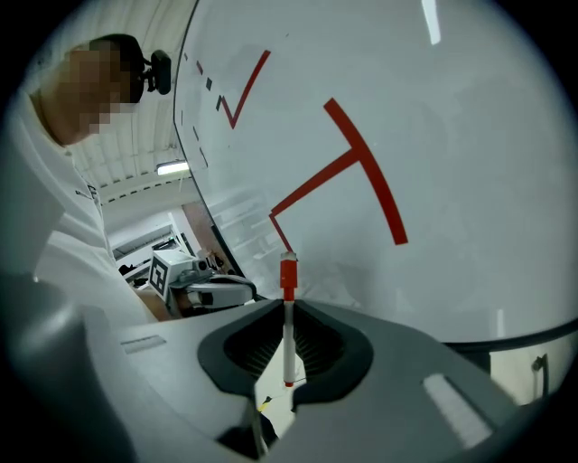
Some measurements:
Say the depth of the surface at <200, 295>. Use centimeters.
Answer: The camera is 17.0 cm from the surface at <200, 295>.
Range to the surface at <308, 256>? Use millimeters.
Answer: Maybe 176 mm.
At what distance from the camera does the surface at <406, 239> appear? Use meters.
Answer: Estimated at 0.084 m.
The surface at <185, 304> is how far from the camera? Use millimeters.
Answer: I'd estimate 174 mm.
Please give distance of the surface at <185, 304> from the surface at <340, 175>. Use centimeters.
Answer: roughly 27.6 cm
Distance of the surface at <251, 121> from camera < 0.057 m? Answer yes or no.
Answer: No.
